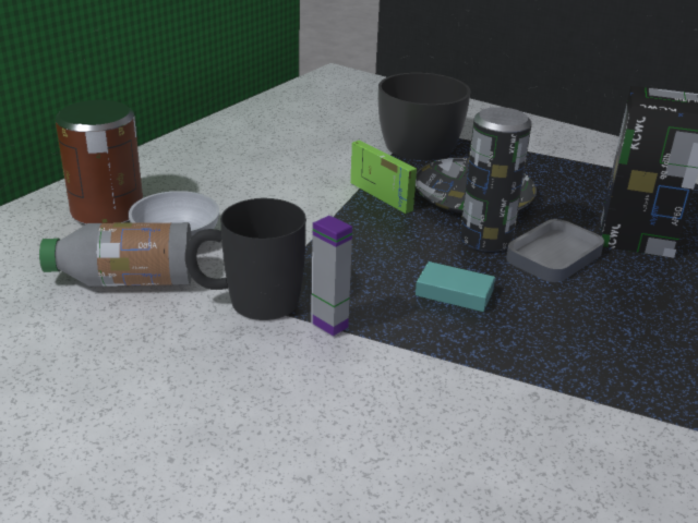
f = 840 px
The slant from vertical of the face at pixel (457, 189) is 90 deg.
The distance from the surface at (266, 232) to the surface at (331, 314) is 10 cm.
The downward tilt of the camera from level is 32 deg.
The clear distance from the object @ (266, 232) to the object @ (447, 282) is 10 cm.
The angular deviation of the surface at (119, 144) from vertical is 0 deg.
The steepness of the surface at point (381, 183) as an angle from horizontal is 90 deg.
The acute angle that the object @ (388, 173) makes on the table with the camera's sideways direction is 50 deg.
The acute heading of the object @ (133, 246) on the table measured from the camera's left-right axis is 5 deg.
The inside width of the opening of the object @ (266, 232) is 7 cm.
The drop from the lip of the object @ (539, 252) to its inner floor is 1 cm.
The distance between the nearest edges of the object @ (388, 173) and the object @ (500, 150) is 6 cm.
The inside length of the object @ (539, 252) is 8 cm.
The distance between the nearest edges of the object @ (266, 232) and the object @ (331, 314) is 2 cm.
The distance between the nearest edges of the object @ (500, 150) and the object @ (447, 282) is 6 cm.
